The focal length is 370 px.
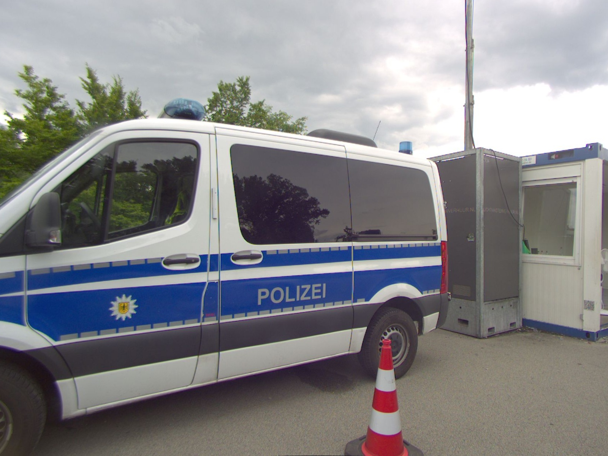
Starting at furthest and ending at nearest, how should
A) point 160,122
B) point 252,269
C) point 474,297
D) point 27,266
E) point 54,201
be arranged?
point 474,297
point 54,201
point 252,269
point 160,122
point 27,266

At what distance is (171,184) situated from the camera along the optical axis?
431 centimetres

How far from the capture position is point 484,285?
5.44 meters

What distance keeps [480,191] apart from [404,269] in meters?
2.47

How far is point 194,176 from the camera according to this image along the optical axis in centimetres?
283

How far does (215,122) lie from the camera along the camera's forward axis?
9.78 ft

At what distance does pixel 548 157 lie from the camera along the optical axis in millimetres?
5828

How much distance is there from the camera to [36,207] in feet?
12.1

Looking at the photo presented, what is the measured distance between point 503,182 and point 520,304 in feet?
6.58

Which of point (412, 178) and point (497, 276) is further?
point (497, 276)

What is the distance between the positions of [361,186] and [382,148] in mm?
539

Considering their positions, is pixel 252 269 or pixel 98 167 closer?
pixel 252 269

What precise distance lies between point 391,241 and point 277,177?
2.05 m

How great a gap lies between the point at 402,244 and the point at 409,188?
62 centimetres

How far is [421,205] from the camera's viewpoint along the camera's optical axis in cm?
390

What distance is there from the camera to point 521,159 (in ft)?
20.0

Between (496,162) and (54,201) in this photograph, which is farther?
(496,162)

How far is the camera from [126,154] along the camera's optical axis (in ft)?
13.2

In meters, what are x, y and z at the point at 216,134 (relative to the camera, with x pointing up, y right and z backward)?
(0.70, -0.68, -2.94)

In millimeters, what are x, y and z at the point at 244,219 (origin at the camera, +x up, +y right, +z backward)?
(66, -464, -2946)

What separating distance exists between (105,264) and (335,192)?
6.35 ft

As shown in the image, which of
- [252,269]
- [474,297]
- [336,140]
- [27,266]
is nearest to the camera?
[27,266]

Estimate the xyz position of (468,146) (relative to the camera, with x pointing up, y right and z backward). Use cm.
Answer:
(120, 251, -563)
